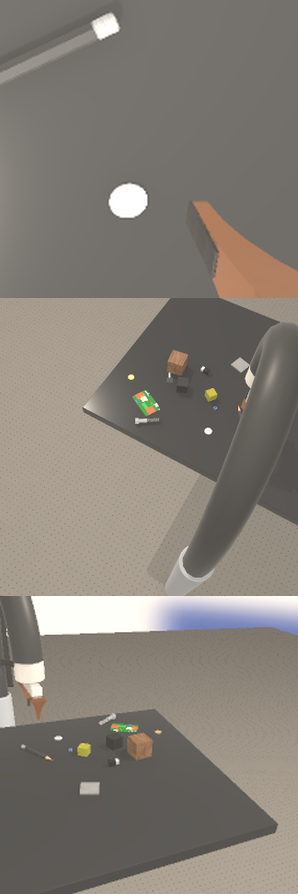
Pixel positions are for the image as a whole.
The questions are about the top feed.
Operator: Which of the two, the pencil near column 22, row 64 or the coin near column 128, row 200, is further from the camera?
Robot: The coin.
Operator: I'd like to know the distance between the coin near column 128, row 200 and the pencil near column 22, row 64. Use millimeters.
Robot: 106 mm.
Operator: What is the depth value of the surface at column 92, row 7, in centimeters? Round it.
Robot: 23 cm.
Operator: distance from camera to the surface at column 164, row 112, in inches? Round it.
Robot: 10 in.
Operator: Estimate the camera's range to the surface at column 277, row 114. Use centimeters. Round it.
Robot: 28 cm.
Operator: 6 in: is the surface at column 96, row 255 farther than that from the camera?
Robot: Yes.
